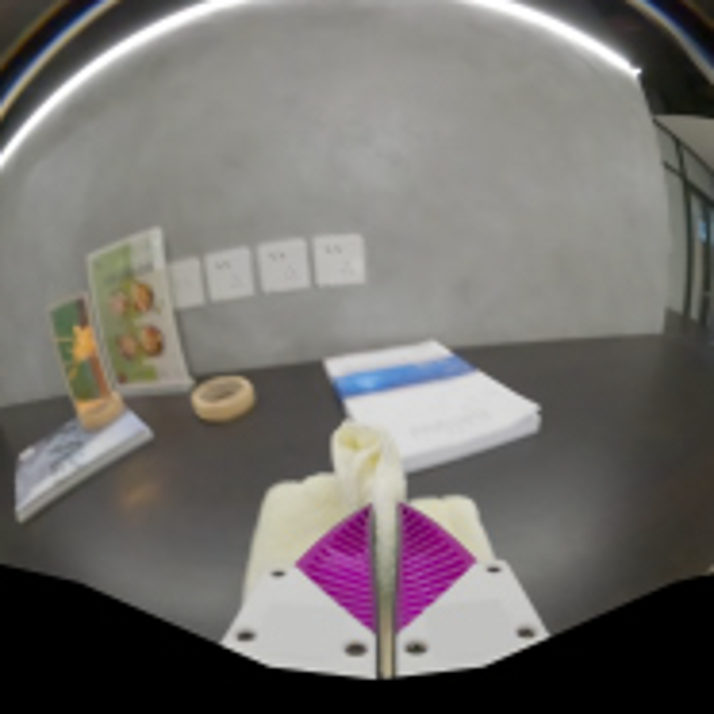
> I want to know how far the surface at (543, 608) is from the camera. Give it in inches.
approx. 6.2 in
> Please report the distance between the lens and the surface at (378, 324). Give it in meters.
approx. 0.633 m
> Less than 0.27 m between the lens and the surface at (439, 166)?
no
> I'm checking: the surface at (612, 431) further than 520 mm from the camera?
no
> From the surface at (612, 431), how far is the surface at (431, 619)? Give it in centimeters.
approx. 41.1 cm
